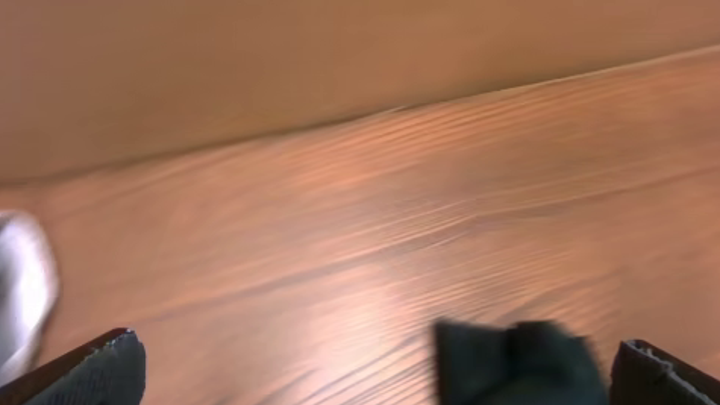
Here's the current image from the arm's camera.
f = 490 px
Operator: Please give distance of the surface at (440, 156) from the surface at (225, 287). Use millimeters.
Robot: Measured in 3D, the distance from the surface at (440, 156) to the surface at (225, 287) is 283mm.
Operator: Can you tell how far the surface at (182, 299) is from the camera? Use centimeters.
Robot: The surface at (182, 299) lies at roughly 48.3cm from the camera.
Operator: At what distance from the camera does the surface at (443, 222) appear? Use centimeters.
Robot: In camera coordinates, the surface at (443, 222) has a depth of 55.2cm.
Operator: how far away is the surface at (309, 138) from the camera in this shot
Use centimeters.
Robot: The camera sees the surface at (309, 138) at a depth of 57.4cm.
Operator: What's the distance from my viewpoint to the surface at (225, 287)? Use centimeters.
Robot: The distance between the lens and the surface at (225, 287) is 49.4cm.
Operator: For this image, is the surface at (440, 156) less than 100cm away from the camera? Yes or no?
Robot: yes
